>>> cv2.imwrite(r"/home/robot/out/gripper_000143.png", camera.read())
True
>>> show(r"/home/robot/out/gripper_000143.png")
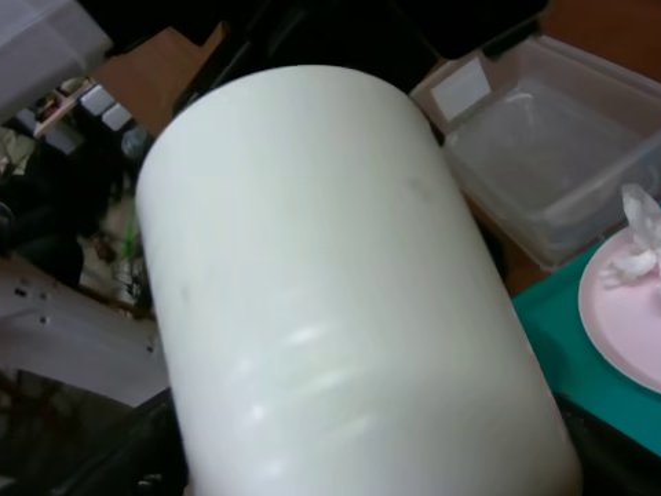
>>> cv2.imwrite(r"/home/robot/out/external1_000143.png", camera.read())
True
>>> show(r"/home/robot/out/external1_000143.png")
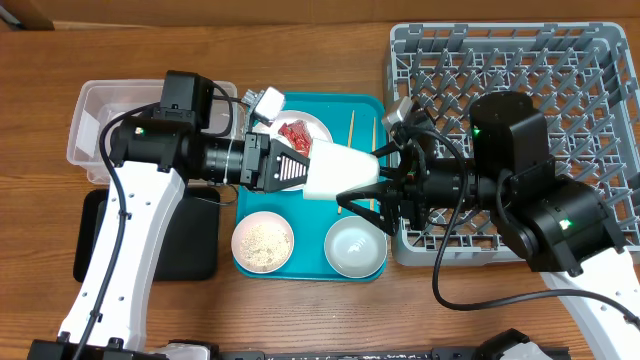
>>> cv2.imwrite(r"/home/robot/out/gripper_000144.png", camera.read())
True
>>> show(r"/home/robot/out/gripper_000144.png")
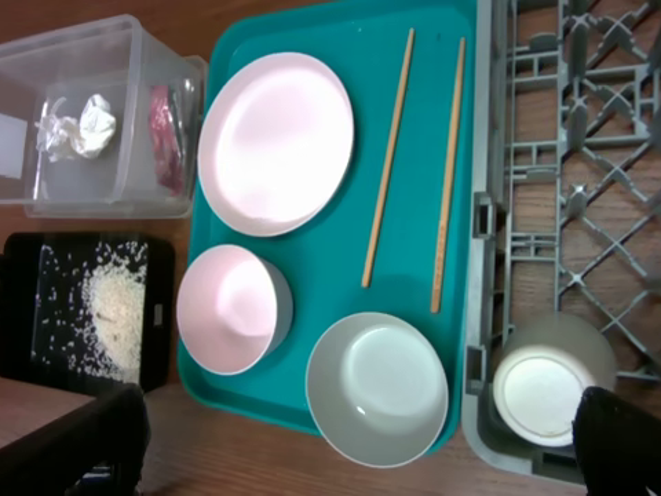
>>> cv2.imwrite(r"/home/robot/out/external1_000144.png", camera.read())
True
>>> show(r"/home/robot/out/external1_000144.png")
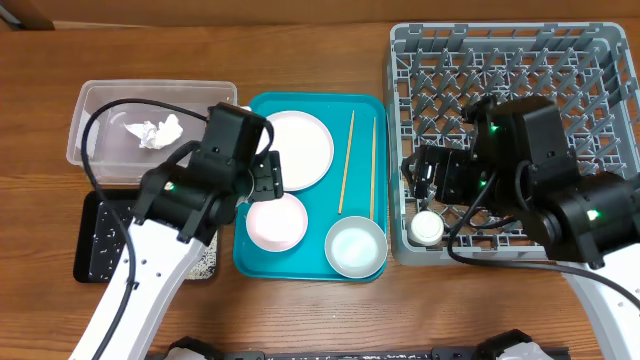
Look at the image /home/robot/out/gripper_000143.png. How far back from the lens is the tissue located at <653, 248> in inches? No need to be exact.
15 in
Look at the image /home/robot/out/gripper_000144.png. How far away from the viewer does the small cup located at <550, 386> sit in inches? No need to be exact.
9 in
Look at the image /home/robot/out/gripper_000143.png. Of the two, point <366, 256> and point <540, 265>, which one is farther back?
Point <540, 265>
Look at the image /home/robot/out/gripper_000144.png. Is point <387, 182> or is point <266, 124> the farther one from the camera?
Point <266, 124>
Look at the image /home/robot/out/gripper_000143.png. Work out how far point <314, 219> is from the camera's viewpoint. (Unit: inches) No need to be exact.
3 in
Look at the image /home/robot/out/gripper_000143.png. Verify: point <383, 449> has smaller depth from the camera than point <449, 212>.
Yes
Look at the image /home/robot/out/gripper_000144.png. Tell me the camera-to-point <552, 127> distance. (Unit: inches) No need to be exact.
13 in
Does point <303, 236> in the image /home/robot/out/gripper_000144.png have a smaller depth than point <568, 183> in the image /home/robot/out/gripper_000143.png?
Yes
